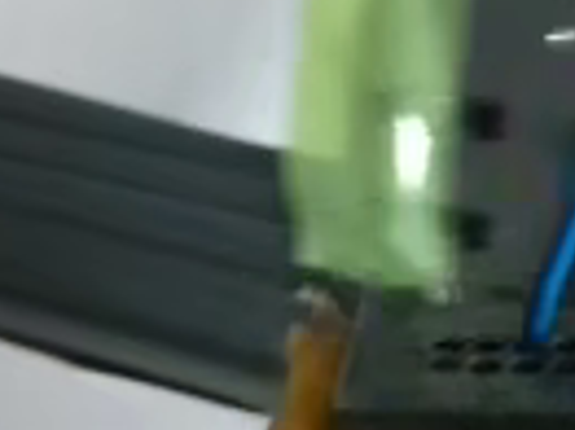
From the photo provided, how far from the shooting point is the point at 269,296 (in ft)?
1.319

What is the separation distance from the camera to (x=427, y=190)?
0.352 meters

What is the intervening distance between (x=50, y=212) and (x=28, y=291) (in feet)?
0.098

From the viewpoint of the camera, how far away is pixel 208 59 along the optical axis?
38.9cm

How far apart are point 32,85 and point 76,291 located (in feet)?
0.223

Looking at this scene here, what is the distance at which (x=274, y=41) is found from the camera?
374mm

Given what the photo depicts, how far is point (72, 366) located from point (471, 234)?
0.156m

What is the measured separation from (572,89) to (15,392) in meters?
0.228

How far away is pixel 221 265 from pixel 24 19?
100 millimetres

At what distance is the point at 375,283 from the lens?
37.0 cm

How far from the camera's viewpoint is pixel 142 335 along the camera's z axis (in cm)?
43.6

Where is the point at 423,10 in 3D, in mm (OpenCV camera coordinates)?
(35, -54, 347)

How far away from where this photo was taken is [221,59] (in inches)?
15.18

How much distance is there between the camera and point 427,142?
350mm

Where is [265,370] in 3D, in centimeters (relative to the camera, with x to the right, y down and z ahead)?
(-0.6, 4.7, 40.7)

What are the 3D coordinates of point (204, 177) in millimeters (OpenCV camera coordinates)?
(-24, -11, 409)

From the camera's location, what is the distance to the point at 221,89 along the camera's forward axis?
1.264 ft
